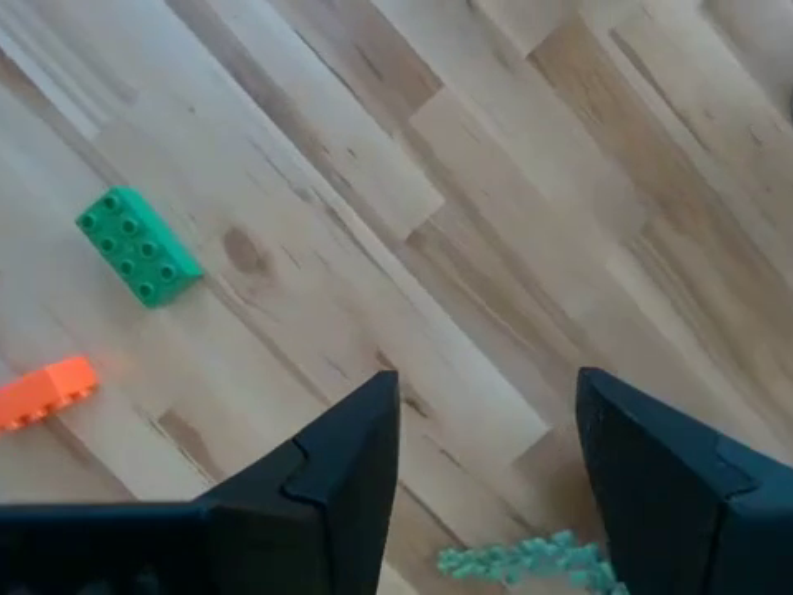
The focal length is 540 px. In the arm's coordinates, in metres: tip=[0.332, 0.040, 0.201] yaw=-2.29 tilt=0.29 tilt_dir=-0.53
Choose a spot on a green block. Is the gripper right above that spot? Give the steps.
Green block: at (123, 225)
Spot straight below the gripper: (482, 302)
Error right in the picture ~ -0.199 m
Error up in the picture ~ 0.045 m
Picture right, in the arm's axes = (cos(yaw), sin(yaw)) = (cos(-2.29), sin(-2.29)) = (-0.659, -0.752)
Picture up, in the arm's axes = (-sin(yaw), cos(yaw)) = (0.752, -0.659)
Move = error right * picture right + error up * picture up = -0.199 * (-0.659, -0.752) + 0.045 * (0.752, -0.659) = (0.165, 0.120) m
Goal = tip + move = (0.332, 0.040) + (0.165, 0.120) = (0.497, 0.160) m
Distance to move = sqrt(0.165**2 + 0.120**2) = 0.204 m
Lined up (within 0.02 m)? 0.204 >= 0.02, so no
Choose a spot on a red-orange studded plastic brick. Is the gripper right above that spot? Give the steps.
Red-orange studded plastic brick: at (53, 387)
Spot straight below the gripper: (482, 302)
Error right in the picture ~ -0.237 m
Error up in the picture ~ -0.044 m
Picture right, in the arm's axes = (cos(yaw), sin(yaw)) = (cos(-2.29), sin(-2.29)) = (-0.659, -0.752)
Picture up, in the arm's axes = (-sin(yaw), cos(yaw)) = (0.752, -0.659)
Move = error right * picture right + error up * picture up = -0.237 * (-0.659, -0.752) + (-0.044) * (0.752, -0.659) = (0.123, 0.207) m
Goal = tip + move = (0.332, 0.040) + (0.123, 0.207) = (0.455, 0.247) m
Distance to move = sqrt(0.123**2 + 0.207**2) = 0.241 m
Lined up (within 0.02 m)? 0.241 >= 0.02, so no
